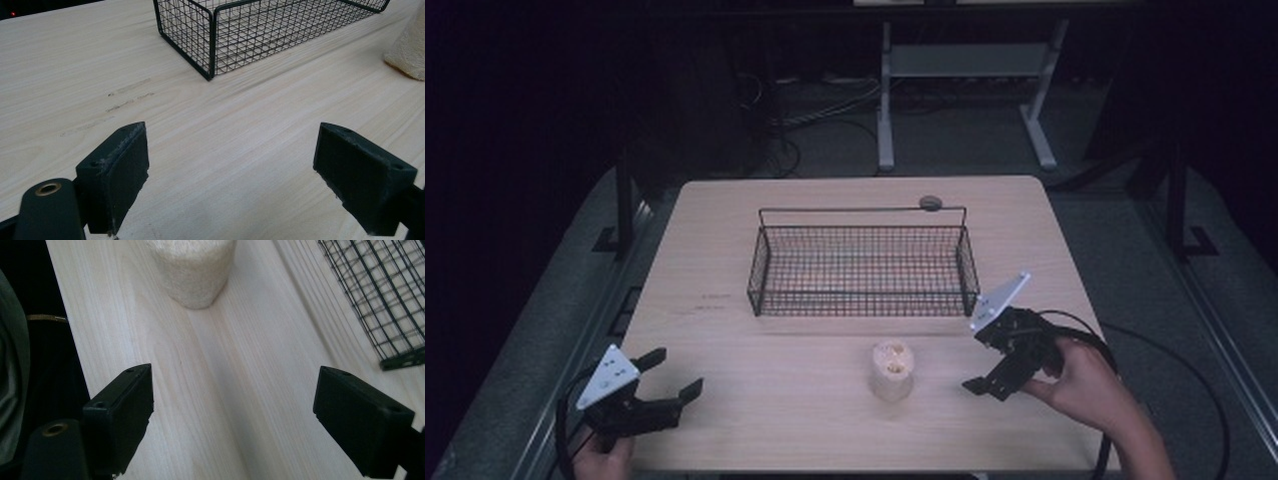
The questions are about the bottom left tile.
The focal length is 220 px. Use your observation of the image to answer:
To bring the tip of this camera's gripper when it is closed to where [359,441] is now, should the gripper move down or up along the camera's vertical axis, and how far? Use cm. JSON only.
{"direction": "down", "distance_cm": 2.1}

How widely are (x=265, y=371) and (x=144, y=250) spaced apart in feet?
0.540

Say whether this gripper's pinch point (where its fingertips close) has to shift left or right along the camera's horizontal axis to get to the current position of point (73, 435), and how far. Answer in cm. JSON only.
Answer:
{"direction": "left", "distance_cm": 4.6}

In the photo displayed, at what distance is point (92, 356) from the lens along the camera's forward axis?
0.197 meters

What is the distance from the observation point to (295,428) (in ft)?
0.582

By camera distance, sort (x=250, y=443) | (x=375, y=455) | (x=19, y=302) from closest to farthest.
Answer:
(x=375, y=455) < (x=250, y=443) < (x=19, y=302)

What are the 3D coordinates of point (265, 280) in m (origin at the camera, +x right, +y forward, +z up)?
(0.050, 0.200, 0.073)

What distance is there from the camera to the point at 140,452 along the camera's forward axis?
0.180 m

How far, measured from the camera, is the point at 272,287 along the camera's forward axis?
198 mm

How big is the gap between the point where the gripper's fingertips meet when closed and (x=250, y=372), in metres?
0.078

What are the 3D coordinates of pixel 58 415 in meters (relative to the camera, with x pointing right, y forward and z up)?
(-0.200, 0.281, -0.073)

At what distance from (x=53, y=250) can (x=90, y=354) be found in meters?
0.118

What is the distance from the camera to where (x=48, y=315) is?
1.047ft

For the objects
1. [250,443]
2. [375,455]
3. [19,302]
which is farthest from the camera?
[19,302]

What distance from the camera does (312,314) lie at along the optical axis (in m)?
0.192

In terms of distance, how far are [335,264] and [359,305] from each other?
0.142 feet

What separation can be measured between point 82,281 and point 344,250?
24.9cm

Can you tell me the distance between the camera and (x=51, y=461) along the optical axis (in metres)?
0.049

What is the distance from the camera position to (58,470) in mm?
47

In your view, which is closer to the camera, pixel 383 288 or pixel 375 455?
pixel 375 455

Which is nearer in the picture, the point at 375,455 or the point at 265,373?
the point at 375,455

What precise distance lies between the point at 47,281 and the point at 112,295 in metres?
0.199

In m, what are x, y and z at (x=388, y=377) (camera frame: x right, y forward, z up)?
(0.147, 0.180, -0.015)

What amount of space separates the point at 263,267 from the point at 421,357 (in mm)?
142

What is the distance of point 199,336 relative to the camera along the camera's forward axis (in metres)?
0.194

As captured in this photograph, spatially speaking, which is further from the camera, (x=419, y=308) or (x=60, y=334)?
(x=60, y=334)

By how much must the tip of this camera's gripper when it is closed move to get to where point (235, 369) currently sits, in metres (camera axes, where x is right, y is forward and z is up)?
(0.011, 0.075, -0.002)
